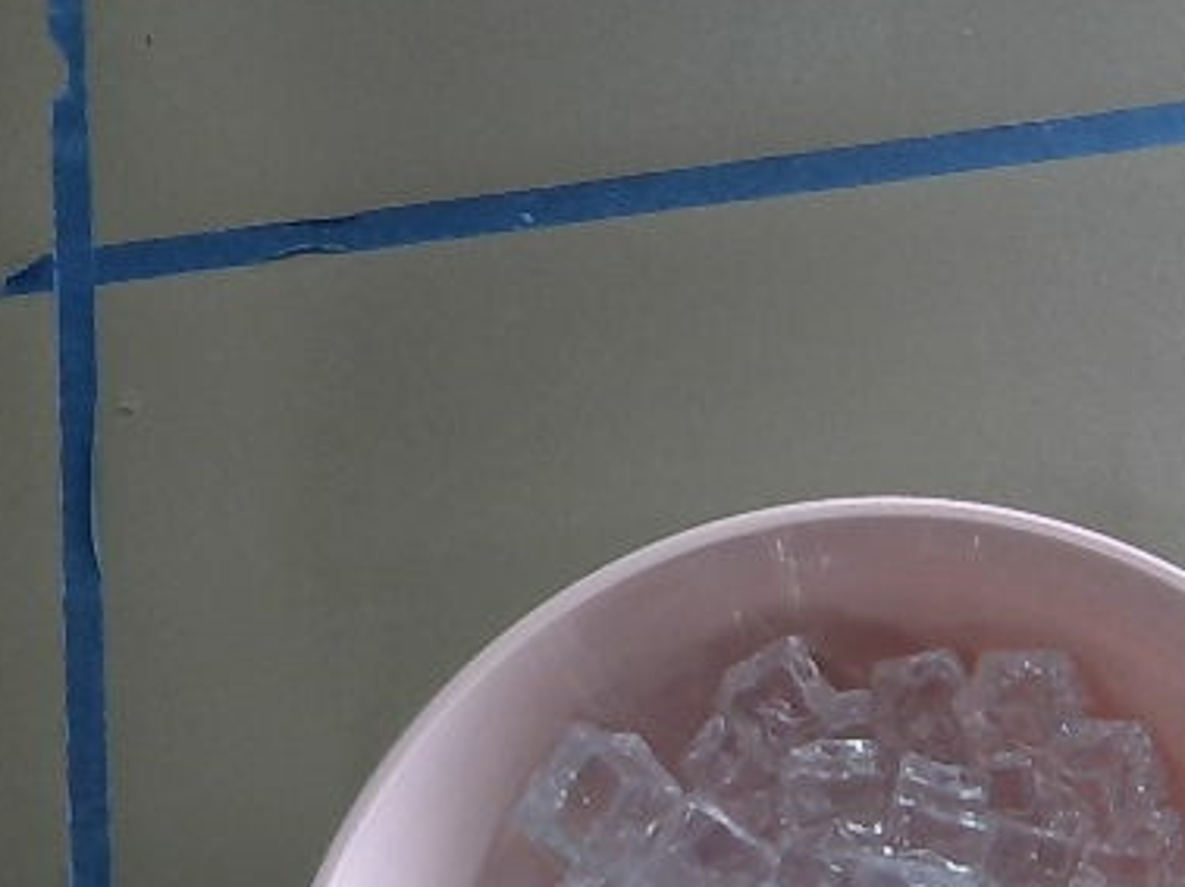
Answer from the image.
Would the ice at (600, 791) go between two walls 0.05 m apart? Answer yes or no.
yes

